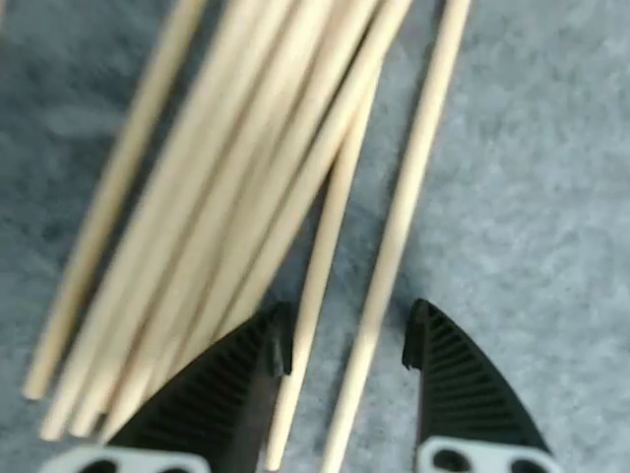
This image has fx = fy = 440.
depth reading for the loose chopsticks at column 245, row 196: 11.4 cm.
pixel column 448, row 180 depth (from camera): 11.9 cm.
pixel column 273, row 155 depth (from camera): 11.2 cm.
